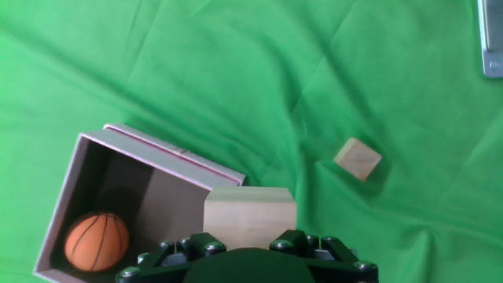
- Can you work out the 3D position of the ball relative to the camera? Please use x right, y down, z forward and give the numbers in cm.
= (-15.0, 10.0, 34.1)
